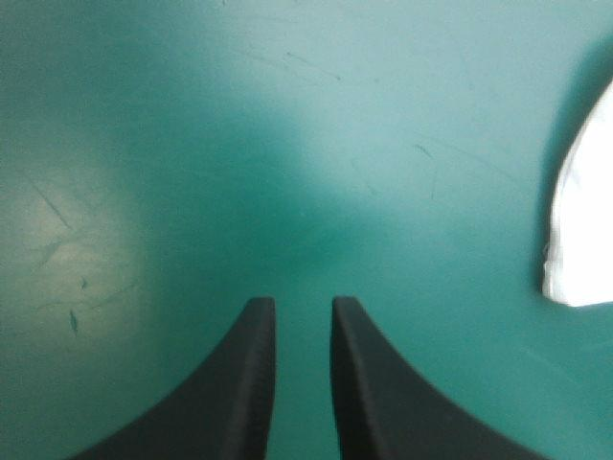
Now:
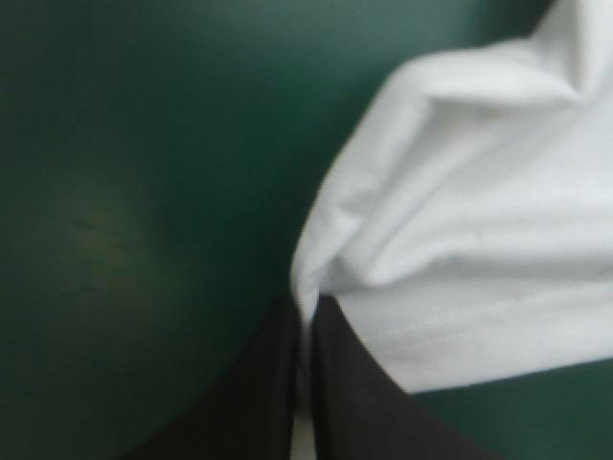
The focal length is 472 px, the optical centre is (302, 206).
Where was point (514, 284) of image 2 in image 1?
out of view
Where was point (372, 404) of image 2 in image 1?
on the gripper
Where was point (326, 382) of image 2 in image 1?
on the gripper
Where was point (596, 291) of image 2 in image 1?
out of view
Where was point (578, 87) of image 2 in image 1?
out of view
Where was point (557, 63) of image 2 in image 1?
out of view
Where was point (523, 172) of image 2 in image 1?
out of view
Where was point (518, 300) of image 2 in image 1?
out of view
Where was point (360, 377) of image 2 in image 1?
on the gripper
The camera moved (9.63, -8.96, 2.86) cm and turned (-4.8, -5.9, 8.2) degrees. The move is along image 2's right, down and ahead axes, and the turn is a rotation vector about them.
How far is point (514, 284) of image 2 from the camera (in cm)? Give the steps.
Match in image 1: out of view, so can't triangulate
Estimated depth ≈ 12.7 cm
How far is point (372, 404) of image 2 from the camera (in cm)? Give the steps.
Match in image 1: it moves with the camera, so can't triangulate
Estimated depth ≈ 7.2 cm
